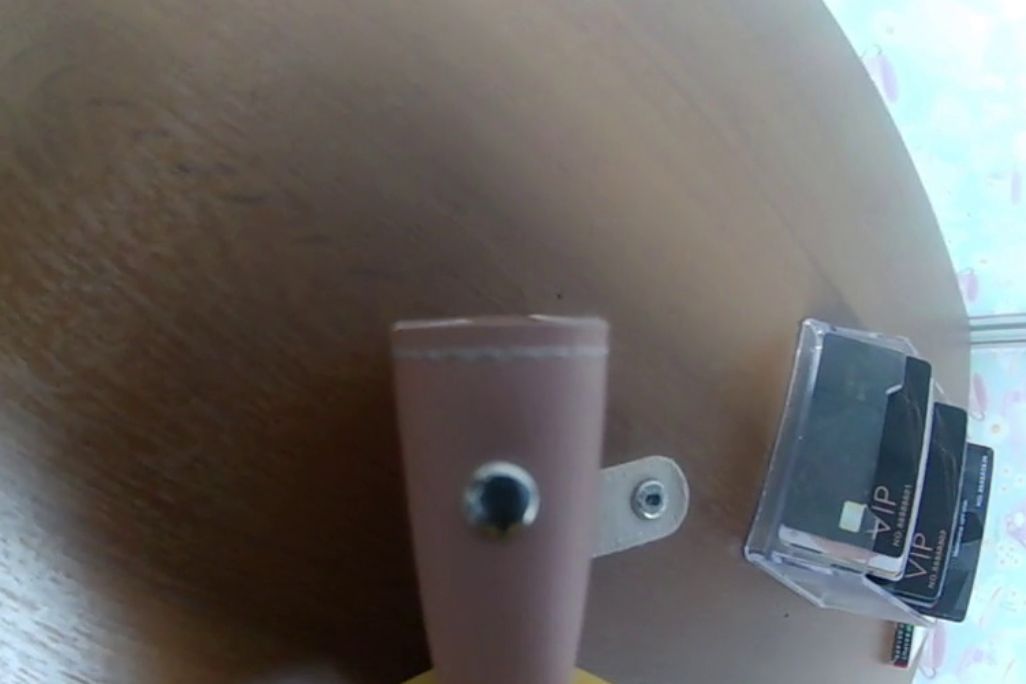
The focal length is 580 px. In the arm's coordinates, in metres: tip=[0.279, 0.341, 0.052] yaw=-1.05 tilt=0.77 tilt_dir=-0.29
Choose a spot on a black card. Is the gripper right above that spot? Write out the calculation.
Black card: pixel (959, 575)
Where the gripper would land: (426, 602)
Offset right in the picture ≈ 0.222 m
Offset up in the picture ≈ -0.037 m, after correcting for the viewing angle (in raw pixels, the point is above the landing spot)
Picture right, in the arm's axes = (cos(yaw), sin(yaw)) = (cos(-1.05), sin(-1.05)) = (0.498, -0.867)
Picture up, in the arm's axes = (-sin(yaw), cos(yaw)) = (0.867, 0.498)
Move = offset right × picture right + offset up × picture up = 0.222 × (0.498, -0.867) + (-0.037) × (0.867, 0.498) = (0.078, -0.211) m
Target = tip + move = (0.279, 0.341) + (0.078, -0.211) = (0.357, 0.130) m
Length of the move = √(0.078² + (-0.211)²) = 0.225 m
Lined up (within 0.02 m)? 0.225 ≥ 0.02, so no
